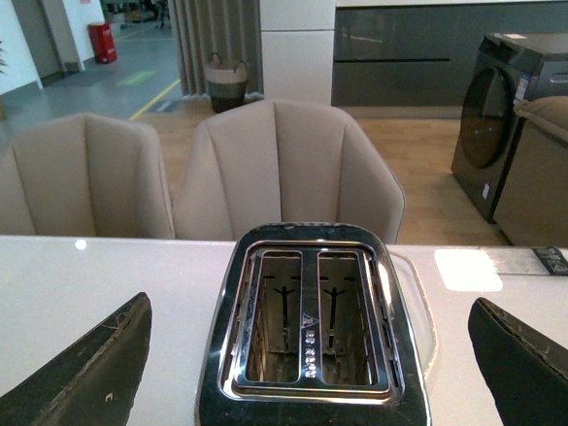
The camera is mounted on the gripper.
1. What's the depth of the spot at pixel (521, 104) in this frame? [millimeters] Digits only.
1774
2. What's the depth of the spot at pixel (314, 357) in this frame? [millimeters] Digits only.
265
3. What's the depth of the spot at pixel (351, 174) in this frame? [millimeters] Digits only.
869
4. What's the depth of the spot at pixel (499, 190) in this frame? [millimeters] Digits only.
2019
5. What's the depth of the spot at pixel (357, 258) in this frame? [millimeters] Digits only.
364
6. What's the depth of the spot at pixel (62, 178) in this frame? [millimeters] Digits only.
856
